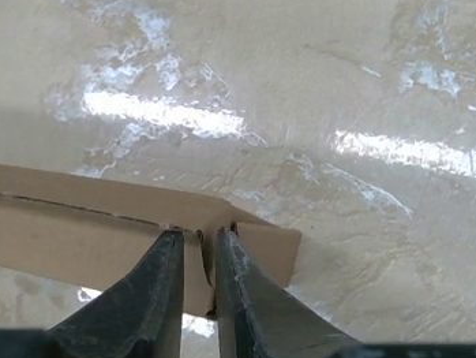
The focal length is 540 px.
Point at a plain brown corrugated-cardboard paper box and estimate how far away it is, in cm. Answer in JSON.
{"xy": [74, 230], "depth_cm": 17.4}
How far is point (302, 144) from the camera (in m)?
0.291
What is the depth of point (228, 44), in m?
0.310
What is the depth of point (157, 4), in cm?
32.7
